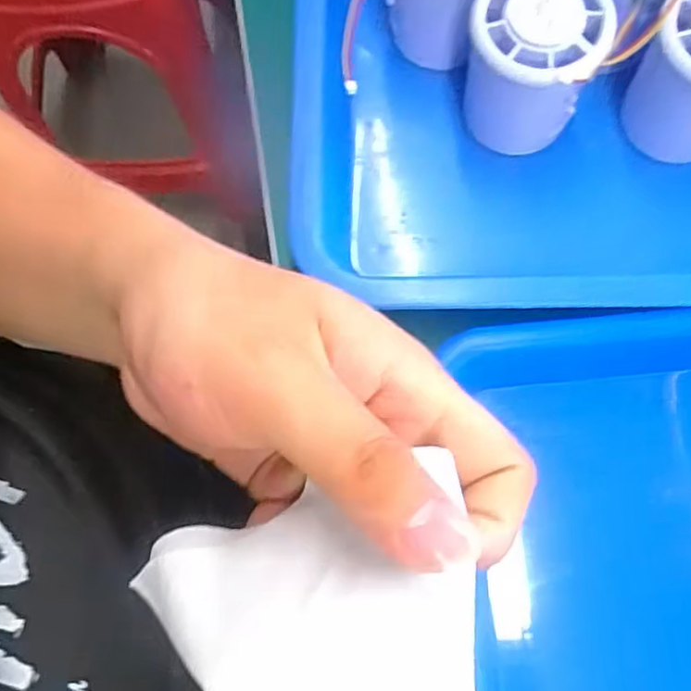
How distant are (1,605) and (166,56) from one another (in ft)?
2.565

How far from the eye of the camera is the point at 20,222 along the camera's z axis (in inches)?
9.27

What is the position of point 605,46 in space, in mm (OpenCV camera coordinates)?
(104, -116, 265)

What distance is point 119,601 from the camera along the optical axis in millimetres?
276

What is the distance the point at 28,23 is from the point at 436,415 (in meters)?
0.833

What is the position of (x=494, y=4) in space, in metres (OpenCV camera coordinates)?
(0.061, -0.136, 0.273)

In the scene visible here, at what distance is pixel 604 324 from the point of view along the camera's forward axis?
0.261m

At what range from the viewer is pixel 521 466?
0.566 ft

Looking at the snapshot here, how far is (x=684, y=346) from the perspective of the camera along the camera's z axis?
0.267 metres

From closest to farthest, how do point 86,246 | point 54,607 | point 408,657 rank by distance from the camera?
point 408,657 < point 86,246 < point 54,607

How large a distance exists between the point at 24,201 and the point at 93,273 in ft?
0.171

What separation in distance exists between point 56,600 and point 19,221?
0.155 m

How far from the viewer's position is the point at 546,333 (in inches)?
10.36

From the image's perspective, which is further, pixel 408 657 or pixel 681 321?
pixel 681 321

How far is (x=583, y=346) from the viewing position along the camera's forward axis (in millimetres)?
266

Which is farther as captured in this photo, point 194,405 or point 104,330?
point 104,330

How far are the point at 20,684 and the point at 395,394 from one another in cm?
19.9

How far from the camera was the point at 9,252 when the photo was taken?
0.243 meters

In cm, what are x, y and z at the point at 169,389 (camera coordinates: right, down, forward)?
(-4.4, 1.2, 15.9)

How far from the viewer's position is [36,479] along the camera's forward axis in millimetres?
287

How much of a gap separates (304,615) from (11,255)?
0.175 metres

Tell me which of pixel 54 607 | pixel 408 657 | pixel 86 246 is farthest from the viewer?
pixel 54 607
